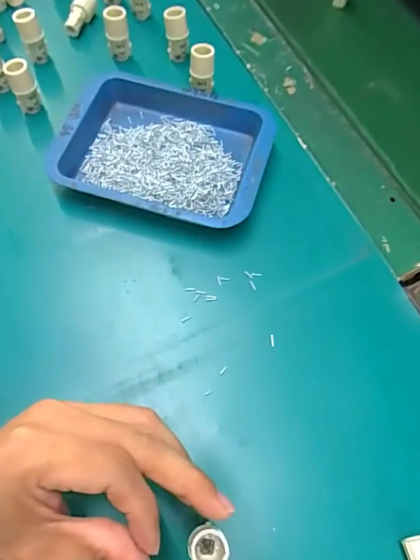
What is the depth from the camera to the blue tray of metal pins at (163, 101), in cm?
34.8
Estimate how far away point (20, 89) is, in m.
0.362
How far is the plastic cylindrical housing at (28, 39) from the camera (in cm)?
38.9
